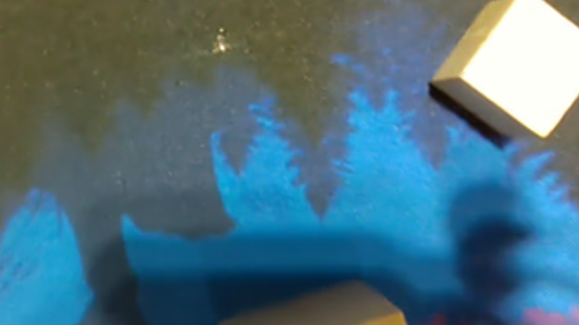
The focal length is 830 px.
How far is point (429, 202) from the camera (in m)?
0.266
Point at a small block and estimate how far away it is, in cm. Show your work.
Location: (519, 68)
Endpoints: (481, 118), (559, 14)
Apparent size = sqrt((559 - 481)^2 + (118 - 14)^2) = 130 px
True size ≈ 3.6 cm
Depth = focal length * true size / apparent size = 830 * 3.6 / 130 = 23.0 cm
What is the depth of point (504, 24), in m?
0.234
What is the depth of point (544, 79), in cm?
23.4
